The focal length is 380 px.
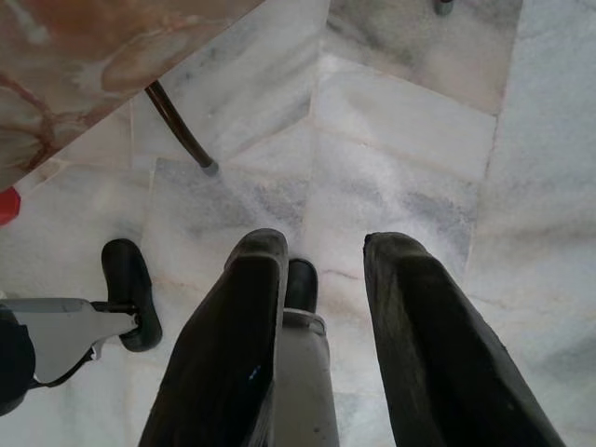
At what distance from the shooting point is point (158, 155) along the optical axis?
2.102 ft

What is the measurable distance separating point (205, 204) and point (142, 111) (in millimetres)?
191

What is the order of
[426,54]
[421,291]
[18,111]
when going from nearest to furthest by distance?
[421,291]
[18,111]
[426,54]

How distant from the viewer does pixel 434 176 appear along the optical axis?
63.2 centimetres

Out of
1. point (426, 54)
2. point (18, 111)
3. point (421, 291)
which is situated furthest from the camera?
point (426, 54)

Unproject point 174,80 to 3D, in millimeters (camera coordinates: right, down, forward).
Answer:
(-210, -233, 635)

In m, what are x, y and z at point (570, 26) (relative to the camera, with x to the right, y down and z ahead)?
(0.451, -0.319, 0.628)

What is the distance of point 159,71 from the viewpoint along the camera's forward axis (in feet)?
1.229

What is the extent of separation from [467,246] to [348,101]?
1.033 feet

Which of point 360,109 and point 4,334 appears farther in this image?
point 360,109

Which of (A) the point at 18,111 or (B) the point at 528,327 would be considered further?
(B) the point at 528,327

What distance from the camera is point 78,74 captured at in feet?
1.016

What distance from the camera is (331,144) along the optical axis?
2.076ft

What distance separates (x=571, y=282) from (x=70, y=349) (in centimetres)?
74.9

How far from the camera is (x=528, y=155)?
63.1cm

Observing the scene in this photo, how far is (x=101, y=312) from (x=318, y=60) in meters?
0.506

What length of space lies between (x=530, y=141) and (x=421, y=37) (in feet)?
0.825

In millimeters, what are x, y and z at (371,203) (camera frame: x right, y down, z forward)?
(121, -25, 634)

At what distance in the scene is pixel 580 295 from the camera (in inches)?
25.01

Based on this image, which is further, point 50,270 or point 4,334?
point 50,270

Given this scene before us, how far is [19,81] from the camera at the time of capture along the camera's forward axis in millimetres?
278

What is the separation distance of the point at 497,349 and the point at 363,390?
2.118 feet

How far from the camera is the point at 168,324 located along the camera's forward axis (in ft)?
2.134
